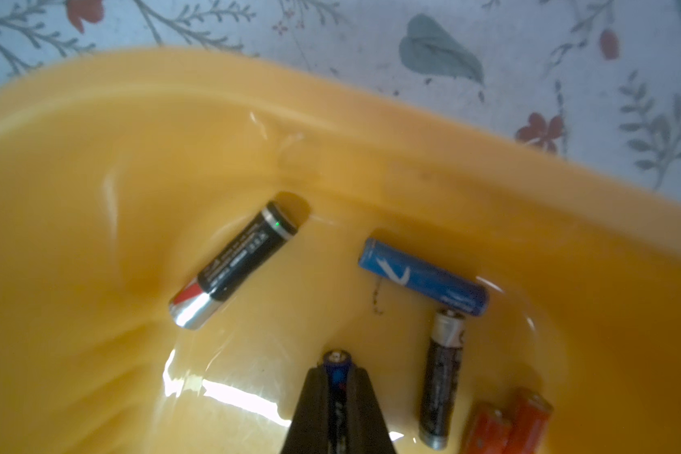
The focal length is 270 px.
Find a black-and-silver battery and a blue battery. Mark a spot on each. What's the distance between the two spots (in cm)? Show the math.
Black-and-silver battery: at (271, 229), depth ≈ 8.8 cm
Blue battery: at (381, 260), depth ≈ 9.1 cm
Offset in the image plane ≈ 3.8 cm
Depth offset = 9.1 - 8.8 = 0.3 cm
Total distance = √(offset in the image plane² + depth offset²) = √(3.8² + 0.3²) = 3.8 cm
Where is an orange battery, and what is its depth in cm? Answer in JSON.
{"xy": [487, 439], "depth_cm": 9.5}
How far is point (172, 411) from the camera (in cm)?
10.4
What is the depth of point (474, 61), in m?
0.10
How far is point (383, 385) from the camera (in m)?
0.10
